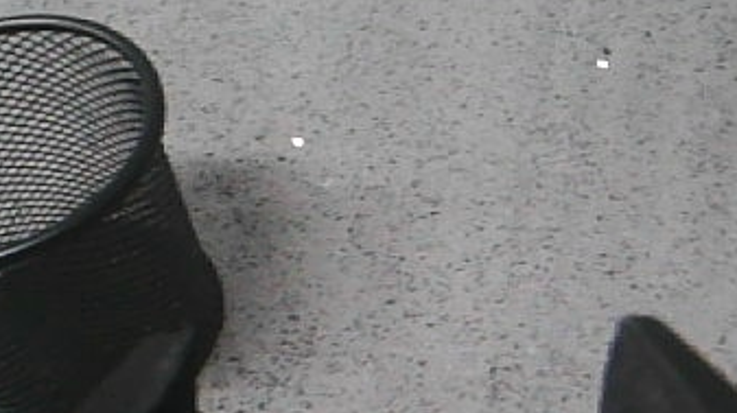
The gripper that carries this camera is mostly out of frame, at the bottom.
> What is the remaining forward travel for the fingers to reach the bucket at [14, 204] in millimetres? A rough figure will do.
219
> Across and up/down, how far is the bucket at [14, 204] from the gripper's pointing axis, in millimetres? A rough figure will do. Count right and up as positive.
[-124, -79]
